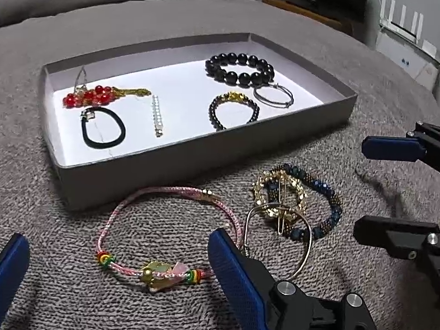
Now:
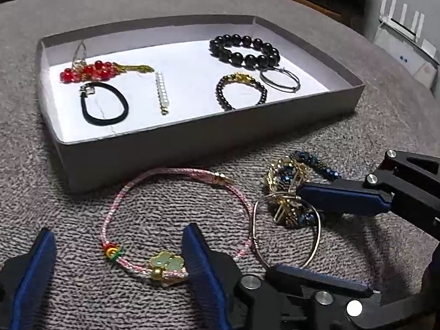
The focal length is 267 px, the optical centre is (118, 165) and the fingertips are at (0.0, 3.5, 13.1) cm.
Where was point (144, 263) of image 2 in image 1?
[134, 272]
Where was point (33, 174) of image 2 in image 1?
[37, 194]
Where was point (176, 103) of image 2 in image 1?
[170, 125]
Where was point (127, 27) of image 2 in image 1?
[126, 51]
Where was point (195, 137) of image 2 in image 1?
[186, 157]
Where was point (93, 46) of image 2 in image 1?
[94, 71]
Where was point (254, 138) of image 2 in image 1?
[244, 155]
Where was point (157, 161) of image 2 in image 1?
[150, 180]
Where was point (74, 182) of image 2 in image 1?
[73, 202]
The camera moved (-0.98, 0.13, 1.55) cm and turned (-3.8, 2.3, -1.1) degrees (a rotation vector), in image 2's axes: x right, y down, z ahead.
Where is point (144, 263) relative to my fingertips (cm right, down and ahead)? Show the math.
Same point in image 1: (134, 272)
Lens distortion: small
Corrected for the turn = (134, 272) rotated by (3.8, -2.3, 1.1) degrees = (121, 252)
Parallax in x = 121 − 144 = -23 px
Pixels from centre = 121 − 118 = 3 px
Depth = (focal length × move right − pixels from centre × move ahead) / parallax = (267 × (-0.98) − 3 × 1.55) / (-23) = (-261.66 − 4.65) / (-23) = -266.31 / (-23) = 11.6 cm
Right of the camera ≈ 1.2 cm
Down from the camera ≈ 4.5 cm
Offset = (right, down, depth) − fingertips = (1.2, 4.5, 11.6) − (0.0, 3.5, 13.1) = (1.2, 1.0, -1.5) cm
If I closed now, would that point be between the fingertips? yes
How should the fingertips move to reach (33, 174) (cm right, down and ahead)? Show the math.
Same point in image 1: (37, 194)
Lens distortion: small
Corrected for the turn = (37, 194) rotated by (3.8, -2.3, 1.1) degrees = (25, 175)
Parallax in x = 25 − 33 = -8 px, too small to triangulate
Estimated depth ≈ 16.2 cm
Right of the camera ≈ -5.4 cm
Down from the camera ≈ 0.6 cm
Offset = (right, down, depth) − fingertips = (-5.4, 0.6, 16.2) − (0.0, 3.5, 13.1) = (-5.4, -2.9, 3.1) cm
If I closed now, would that point be between the fingertips? no
